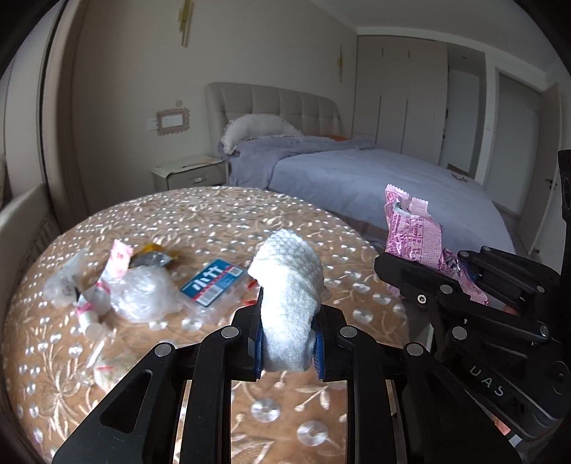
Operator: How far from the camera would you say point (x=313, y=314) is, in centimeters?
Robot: roughly 8.9 centimeters
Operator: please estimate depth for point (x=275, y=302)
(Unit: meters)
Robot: roughly 0.087 meters
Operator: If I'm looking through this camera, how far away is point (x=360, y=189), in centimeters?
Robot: roughly 92.5 centimeters
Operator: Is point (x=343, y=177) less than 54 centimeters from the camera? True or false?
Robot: false
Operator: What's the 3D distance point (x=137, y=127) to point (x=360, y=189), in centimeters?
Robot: roughly 150.9 centimeters
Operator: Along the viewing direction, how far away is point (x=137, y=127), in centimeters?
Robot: roughly 113.9 centimeters
